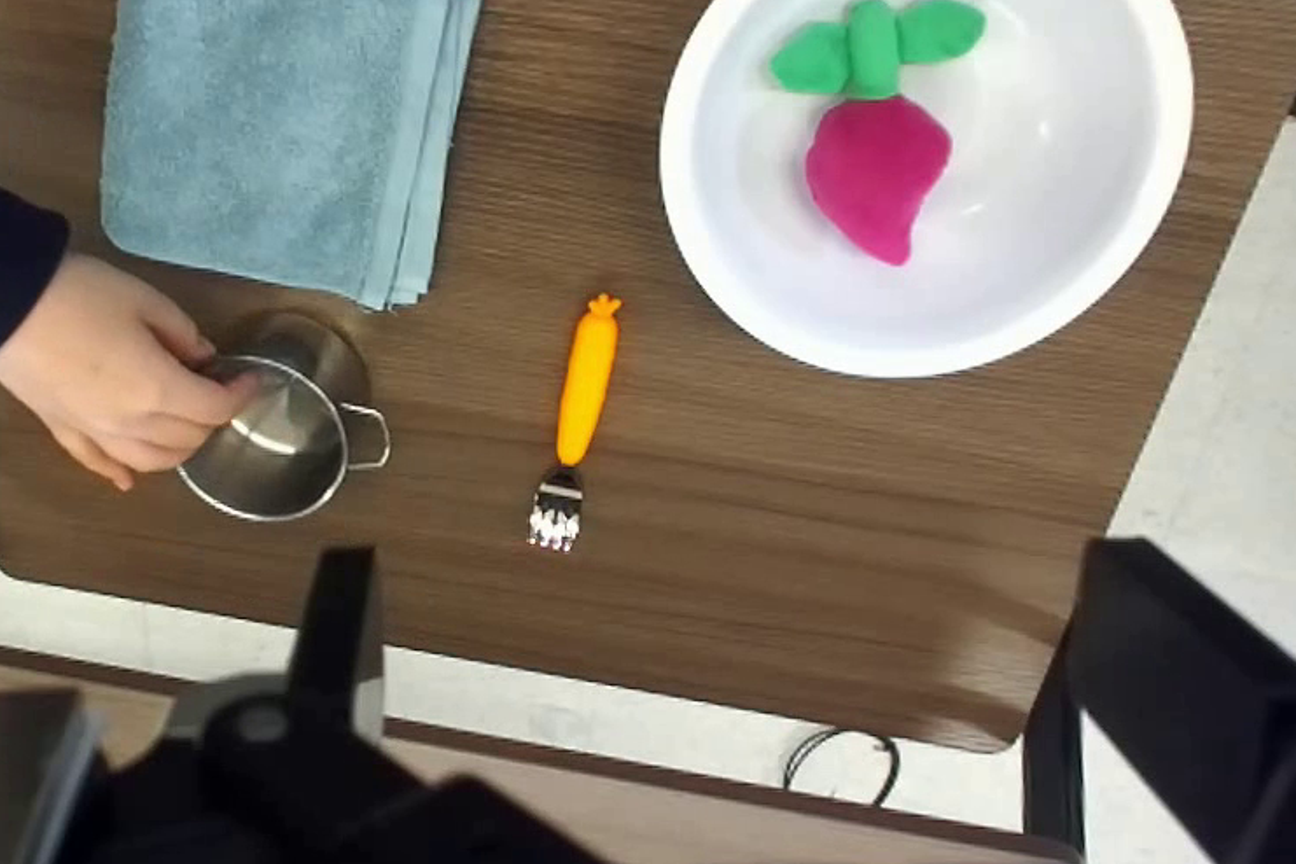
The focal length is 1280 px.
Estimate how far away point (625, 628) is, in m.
0.760
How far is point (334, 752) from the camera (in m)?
0.110
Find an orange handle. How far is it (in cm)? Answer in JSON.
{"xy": [593, 331], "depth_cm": 64.4}
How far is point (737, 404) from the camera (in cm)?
67.3
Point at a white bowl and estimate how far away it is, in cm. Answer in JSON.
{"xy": [1060, 104], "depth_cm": 54.6}
